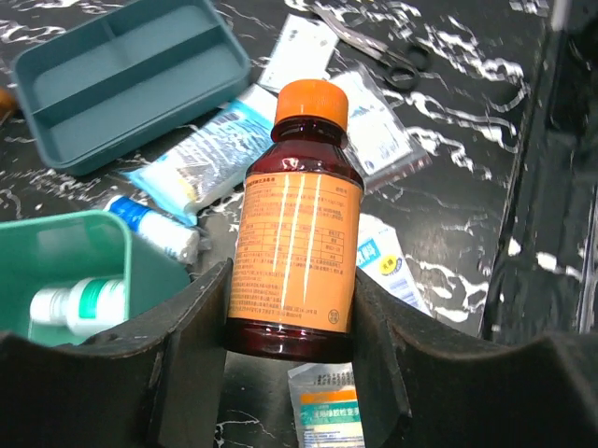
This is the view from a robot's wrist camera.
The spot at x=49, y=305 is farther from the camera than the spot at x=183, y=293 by 16.9 centimeters.
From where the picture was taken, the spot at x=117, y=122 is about 37.2 centimeters away.
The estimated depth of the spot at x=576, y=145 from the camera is 33.9 centimeters.
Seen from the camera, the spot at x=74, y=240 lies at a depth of 23.5 centimeters.
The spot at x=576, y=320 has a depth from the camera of 29.1 centimeters.
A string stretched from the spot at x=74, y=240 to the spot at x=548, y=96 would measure 43.3 centimeters.
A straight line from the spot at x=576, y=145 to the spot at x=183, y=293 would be 38.8 centimeters long.
